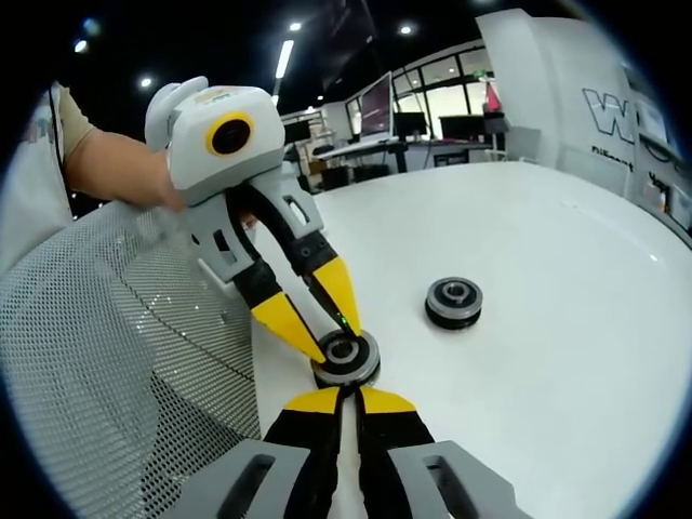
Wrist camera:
Is it the spot at pixel column 182, row 163 or the spot at pixel column 353, row 200 that's closer to the camera?
1: the spot at pixel column 182, row 163
2: the spot at pixel column 353, row 200
1

Compute the depth of the spot at pixel column 421, row 265 in camera coordinates.
1: 0.221 metres
2: 0.146 metres
3: 0.334 metres
1

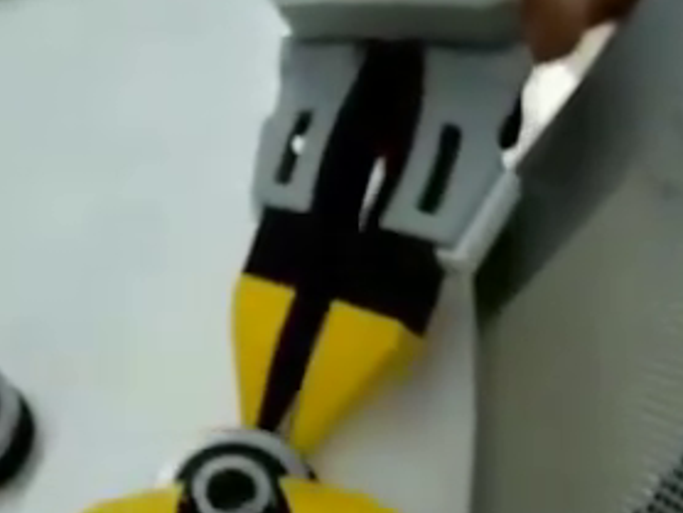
Is it the spot at pixel column 406, row 182 or the spot at pixel column 163, row 15 that's closer to the camera?
1: the spot at pixel column 163, row 15
2: the spot at pixel column 406, row 182
2

Compute the depth of the spot at pixel column 153, row 18 in camera coordinates.
1: 0.432 metres
2: 0.100 metres
3: 0.208 metres
4: 0.896 metres
1

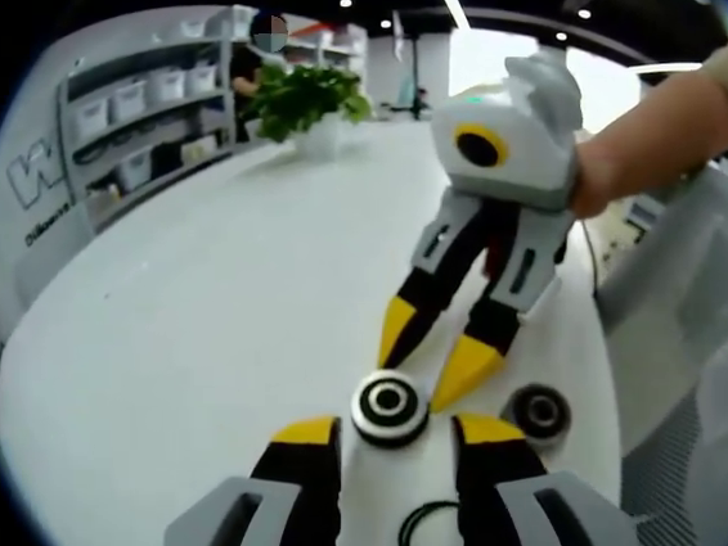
Is it the spot at pixel column 385, row 407 or the spot at pixel column 322, row 316 that's closer to the camera?
1: the spot at pixel column 322, row 316
2: the spot at pixel column 385, row 407
2

Compute the depth of the spot at pixel column 223, row 210 in camera coordinates.
1: 0.464 metres
2: 0.193 metres
3: 0.299 metres
1

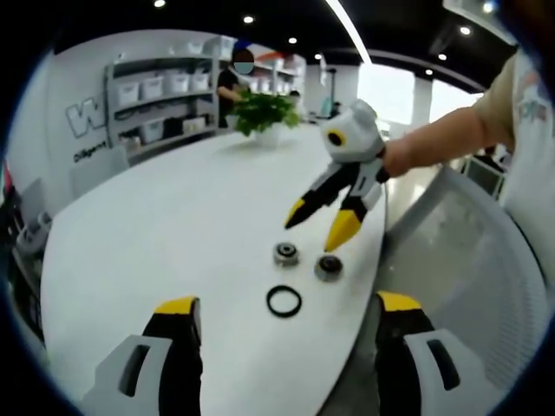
Is it the spot at pixel column 437, row 204 or the spot at pixel column 183, row 108 that's closer to the camera?
1: the spot at pixel column 437, row 204
2: the spot at pixel column 183, row 108
1

Compute the depth of the spot at pixel column 277, row 90 in camera coordinates.
1: 6.116 metres
2: 11.122 metres
3: 3.363 metres
4: 1.850 metres
3

